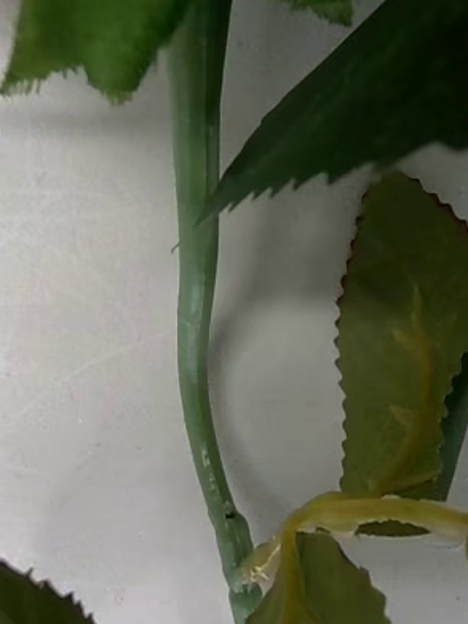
distance the surface at (24, 462) and the surface at (64, 93)
Tell me briefly.
Answer:
About 2.4 inches apart.
i need the depth for the surface at (64, 93)
Tell me briefly.
Answer:
3.7 inches, roughly.
In terms of distance from the camera, by what margin does the surface at (24, 462) exceed the surface at (27, 13)? Tell me briefly.
Answer:
Roughly 2.5 inches.
Work out how far the surface at (144, 246) is from the camera's viewpoint. Tell me briefly.
Answer:
The camera is 3.9 inches from the surface at (144, 246).
Quick one: depth of the surface at (277, 391)? Tell me briefly.
Answer:
Around 4.1 inches.
Give me the range from the camera to the surface at (277, 439). Tell me briefly.
Answer:
4.1 inches or so.
